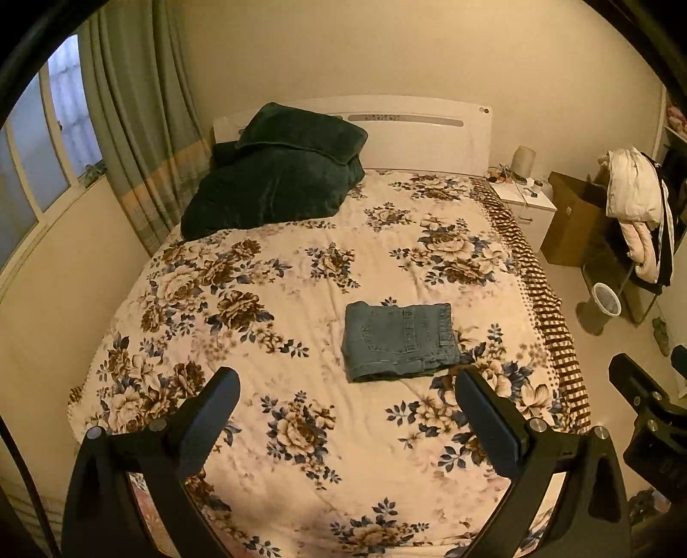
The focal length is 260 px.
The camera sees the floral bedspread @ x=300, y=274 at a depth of 957 mm.
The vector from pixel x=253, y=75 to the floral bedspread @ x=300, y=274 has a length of 1472 mm.
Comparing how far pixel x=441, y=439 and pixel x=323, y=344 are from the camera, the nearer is pixel x=441, y=439.
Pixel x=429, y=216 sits 1171 mm from the camera.
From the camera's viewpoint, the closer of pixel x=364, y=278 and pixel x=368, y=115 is pixel x=364, y=278.
